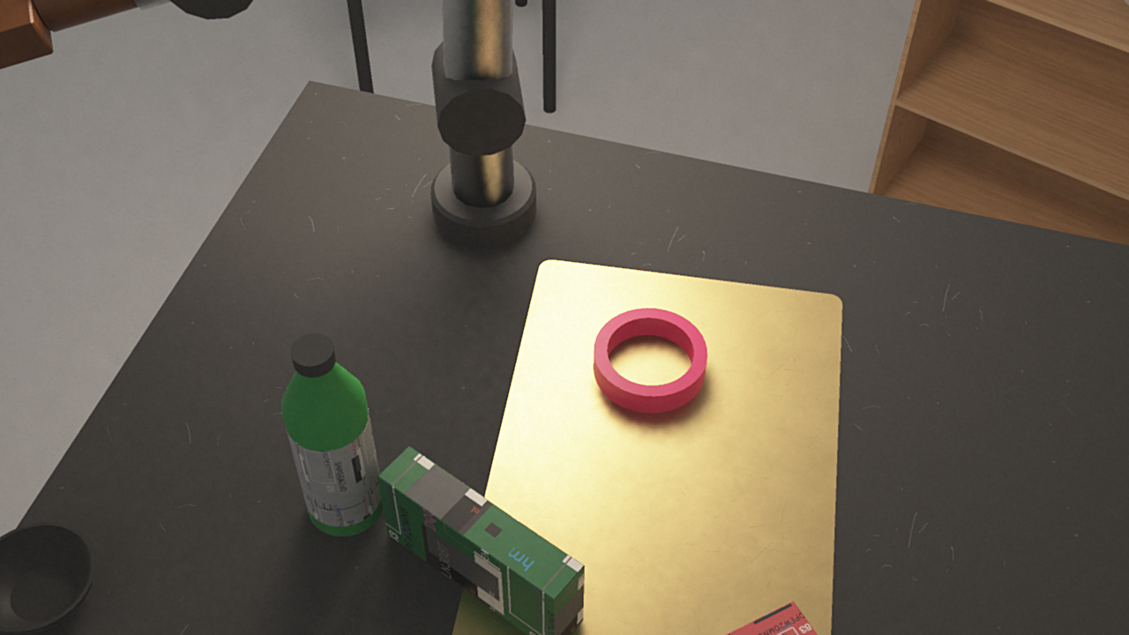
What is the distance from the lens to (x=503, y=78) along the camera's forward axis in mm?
1151

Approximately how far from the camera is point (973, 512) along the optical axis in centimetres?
108.0

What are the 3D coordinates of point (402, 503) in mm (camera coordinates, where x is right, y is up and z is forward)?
(-122, -140, 1001)

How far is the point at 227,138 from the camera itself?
2778 mm

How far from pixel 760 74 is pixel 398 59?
2.634 feet

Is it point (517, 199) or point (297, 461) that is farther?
point (517, 199)

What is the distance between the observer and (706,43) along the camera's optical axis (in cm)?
299.3

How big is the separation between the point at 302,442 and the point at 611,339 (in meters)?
0.319

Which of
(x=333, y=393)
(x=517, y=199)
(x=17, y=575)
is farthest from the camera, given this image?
(x=517, y=199)

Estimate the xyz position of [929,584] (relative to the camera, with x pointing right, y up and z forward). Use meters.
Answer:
(0.285, -0.208, 1.037)

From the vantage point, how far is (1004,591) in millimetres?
1033

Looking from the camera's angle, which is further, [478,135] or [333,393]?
[478,135]

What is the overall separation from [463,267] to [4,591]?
1.583ft

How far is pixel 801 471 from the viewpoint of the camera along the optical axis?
1.105 metres

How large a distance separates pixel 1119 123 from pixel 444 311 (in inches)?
65.01

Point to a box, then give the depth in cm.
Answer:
[482, 547], 96.0 cm

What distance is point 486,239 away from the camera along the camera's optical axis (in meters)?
1.259

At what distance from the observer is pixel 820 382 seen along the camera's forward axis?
1166 mm
